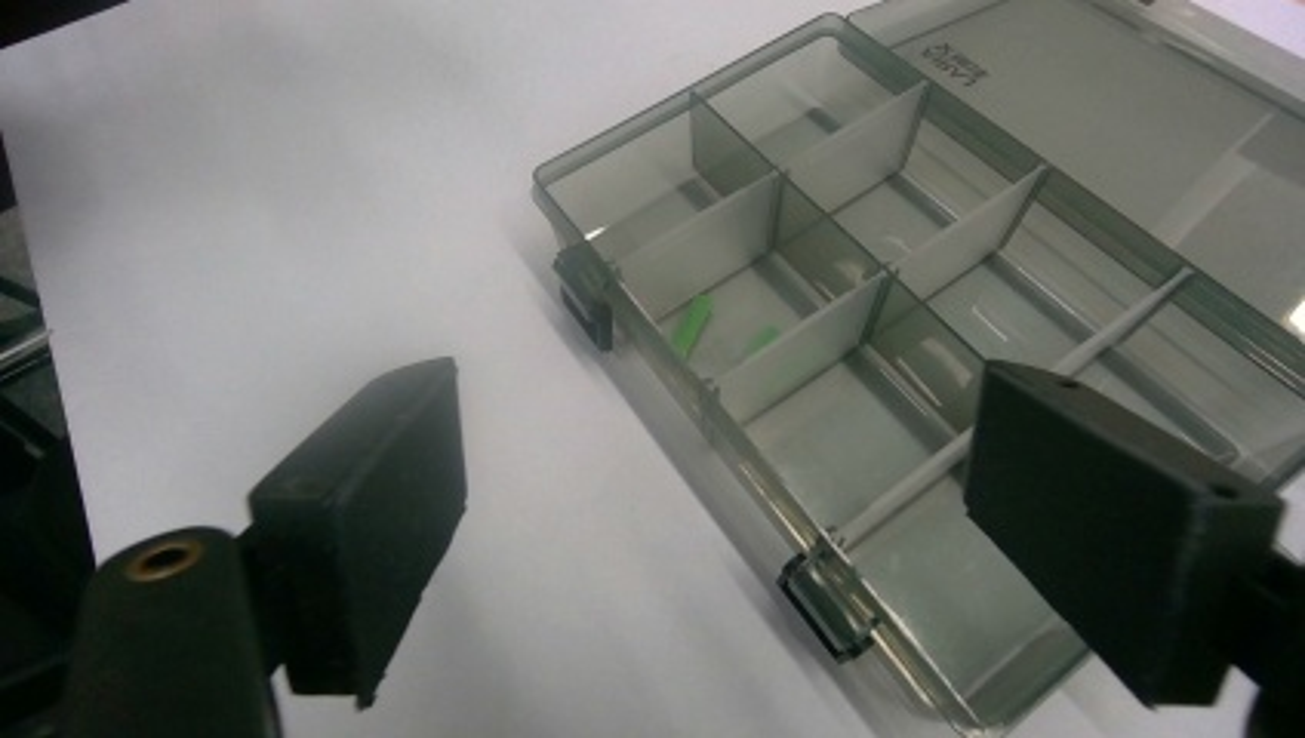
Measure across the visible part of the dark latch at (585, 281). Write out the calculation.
Actual size ~ 3.6 cm
Endpoints: (575, 245), (605, 349)
Apparent size = sqrt((605 - 575)**2 + (349 - 245)**2) = 108 px
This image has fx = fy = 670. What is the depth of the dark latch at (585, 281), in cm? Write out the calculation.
Depth = focal length * actual size / apparent size = 670 * 3.6 / 108 = 22.3 cm
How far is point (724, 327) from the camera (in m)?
0.230
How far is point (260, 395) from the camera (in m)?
0.236
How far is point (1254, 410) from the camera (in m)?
0.200
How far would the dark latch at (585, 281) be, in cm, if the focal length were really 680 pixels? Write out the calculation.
Depth = focal length * actual size / apparent size = 680 * 3.6 / 108 = 22.7 cm
